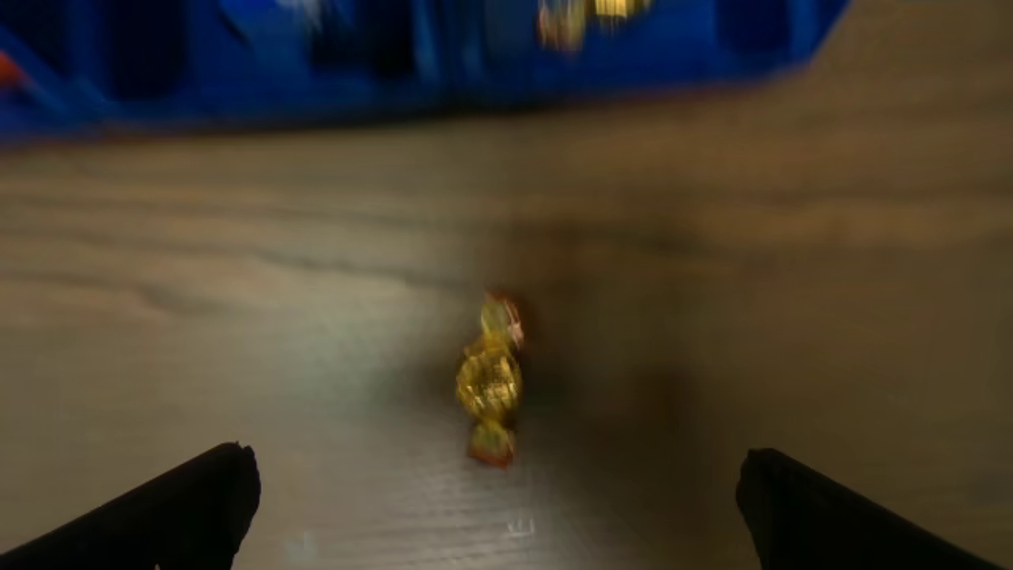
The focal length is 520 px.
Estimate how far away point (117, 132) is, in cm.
17.6
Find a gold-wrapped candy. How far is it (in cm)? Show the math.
Location: (491, 385)
Edges: (479, 460), (499, 297)
Size in pixels = √((499 - 479)² + (460 - 297)²) = 164 px
Real size ≈ 5.3 cm
Depth = focal length · real size / size in pixels = 520 · 5.3 / 164 = 16.8 cm
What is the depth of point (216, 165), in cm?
17.7
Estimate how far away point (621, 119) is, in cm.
17.9
